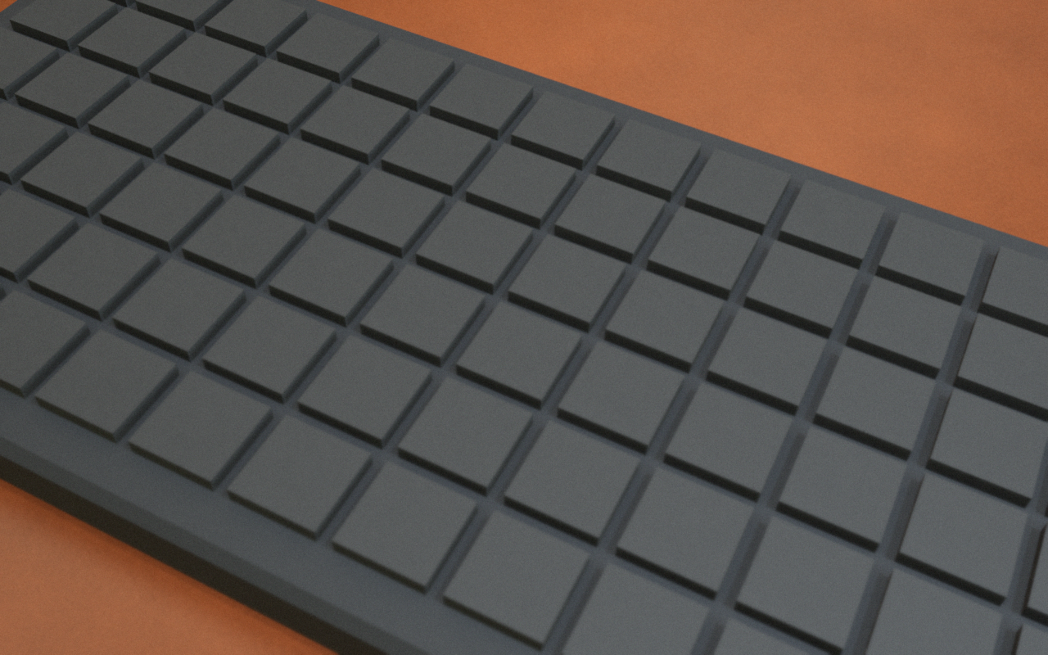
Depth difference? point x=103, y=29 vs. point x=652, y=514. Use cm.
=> 7.5 cm
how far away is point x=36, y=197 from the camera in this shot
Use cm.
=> 22.0 cm
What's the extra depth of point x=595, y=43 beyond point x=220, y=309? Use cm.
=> 8.1 cm
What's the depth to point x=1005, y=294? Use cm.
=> 20.7 cm
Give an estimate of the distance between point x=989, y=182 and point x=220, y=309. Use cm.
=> 16.6 cm
